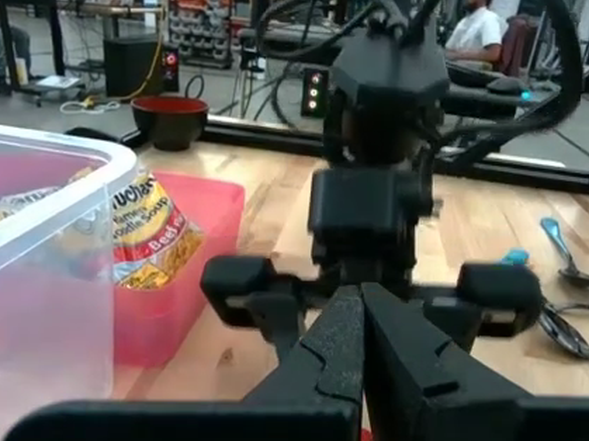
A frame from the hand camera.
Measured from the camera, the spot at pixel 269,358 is 0.324 m away.
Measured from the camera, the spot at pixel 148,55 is 4.566 m away.
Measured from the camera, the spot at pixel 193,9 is 4.249 m away.
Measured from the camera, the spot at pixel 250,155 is 0.740 m away.
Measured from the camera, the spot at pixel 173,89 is 4.567 m away.
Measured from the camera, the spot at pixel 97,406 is 0.037 m away.
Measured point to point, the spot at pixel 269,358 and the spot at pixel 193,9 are 4.523 m apart.
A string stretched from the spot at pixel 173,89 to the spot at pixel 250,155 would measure 4.164 m.
